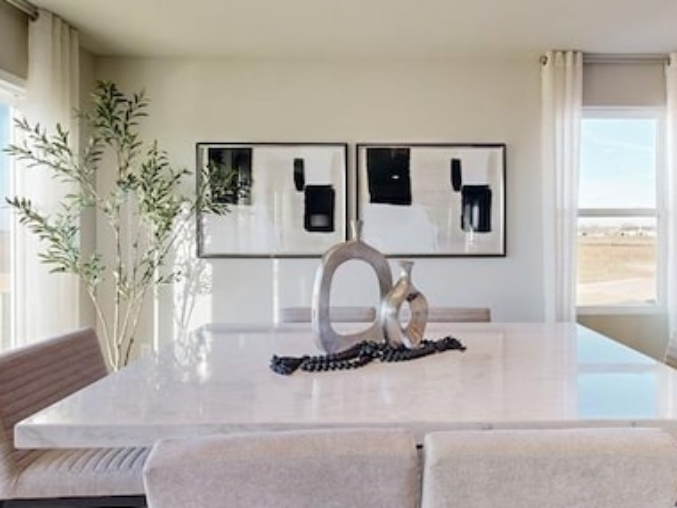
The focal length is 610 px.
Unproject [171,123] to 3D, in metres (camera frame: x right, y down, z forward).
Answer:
(-1.09, -0.86, 4.11)

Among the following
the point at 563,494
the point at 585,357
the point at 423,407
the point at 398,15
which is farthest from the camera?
the point at 398,15

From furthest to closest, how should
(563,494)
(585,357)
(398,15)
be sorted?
(398,15) → (585,357) → (563,494)

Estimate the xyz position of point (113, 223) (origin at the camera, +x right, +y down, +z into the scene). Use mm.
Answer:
(-1368, -190, 3887)

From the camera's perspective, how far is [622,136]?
156 inches

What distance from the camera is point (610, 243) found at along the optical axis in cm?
401

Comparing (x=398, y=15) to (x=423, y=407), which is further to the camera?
(x=398, y=15)

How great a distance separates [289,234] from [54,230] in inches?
54.4

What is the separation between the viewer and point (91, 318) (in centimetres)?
410

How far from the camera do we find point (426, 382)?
1577 mm

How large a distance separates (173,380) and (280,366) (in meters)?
0.28

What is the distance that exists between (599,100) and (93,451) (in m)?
3.57

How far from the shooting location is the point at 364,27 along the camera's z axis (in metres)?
3.39

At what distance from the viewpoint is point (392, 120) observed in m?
4.03

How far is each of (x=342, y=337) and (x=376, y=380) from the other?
376mm

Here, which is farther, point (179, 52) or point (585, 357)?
point (179, 52)

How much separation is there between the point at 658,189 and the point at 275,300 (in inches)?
107

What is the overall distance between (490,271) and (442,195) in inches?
24.1

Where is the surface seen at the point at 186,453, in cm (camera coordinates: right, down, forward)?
(-24, 32, 103)

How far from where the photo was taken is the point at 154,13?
3.27 metres

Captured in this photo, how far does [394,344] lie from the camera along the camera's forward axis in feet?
6.45

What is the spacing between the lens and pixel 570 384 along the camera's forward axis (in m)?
1.51
